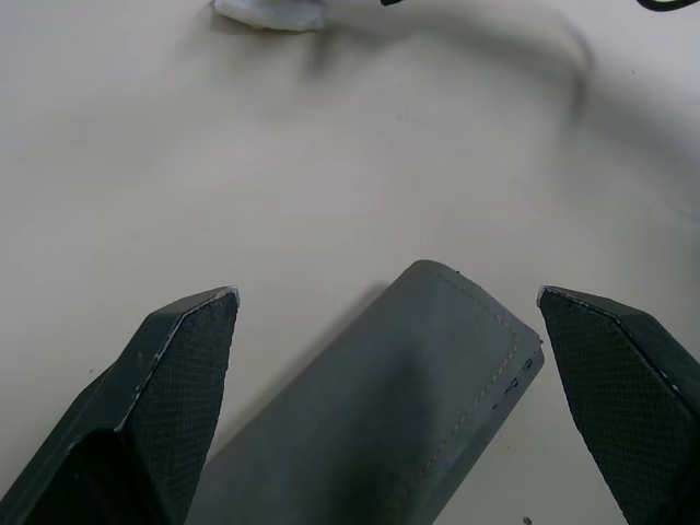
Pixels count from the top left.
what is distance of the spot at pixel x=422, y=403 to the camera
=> Roughly 12.8 centimetres
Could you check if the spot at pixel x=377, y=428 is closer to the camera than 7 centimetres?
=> No
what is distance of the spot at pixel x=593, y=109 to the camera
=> Roughly 25.3 centimetres
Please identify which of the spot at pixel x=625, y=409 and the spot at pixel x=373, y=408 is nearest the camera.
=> The spot at pixel x=625, y=409
